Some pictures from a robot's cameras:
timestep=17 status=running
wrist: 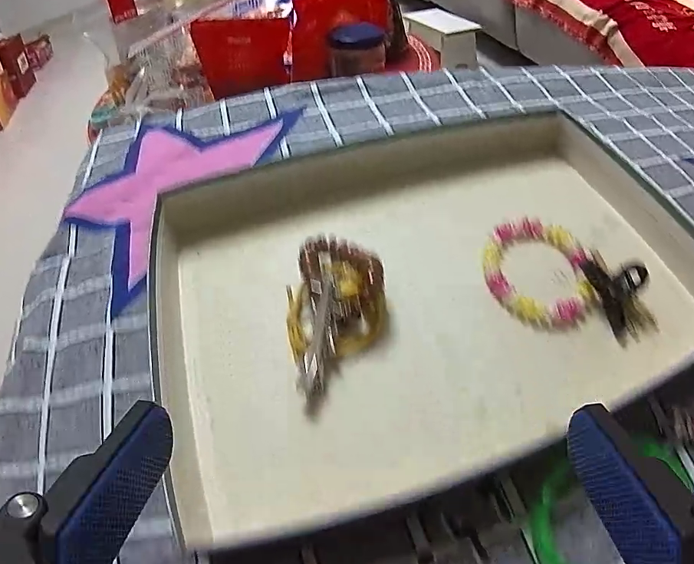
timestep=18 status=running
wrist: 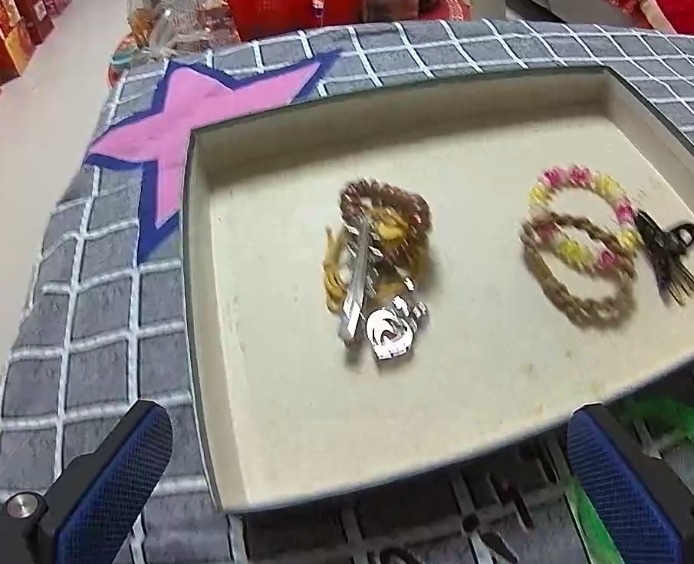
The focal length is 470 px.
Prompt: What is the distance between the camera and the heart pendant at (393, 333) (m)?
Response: 0.200

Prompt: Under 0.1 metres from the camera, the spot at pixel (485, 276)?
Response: Nope

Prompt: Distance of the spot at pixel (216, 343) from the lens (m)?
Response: 0.204

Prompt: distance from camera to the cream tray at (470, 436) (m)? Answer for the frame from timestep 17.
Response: 0.189

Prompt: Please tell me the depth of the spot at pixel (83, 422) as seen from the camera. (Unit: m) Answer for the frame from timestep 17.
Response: 0.207

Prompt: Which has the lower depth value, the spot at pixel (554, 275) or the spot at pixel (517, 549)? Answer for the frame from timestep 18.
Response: spot at pixel (517, 549)

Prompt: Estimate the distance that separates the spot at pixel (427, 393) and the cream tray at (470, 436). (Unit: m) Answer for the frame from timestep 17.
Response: 0.028

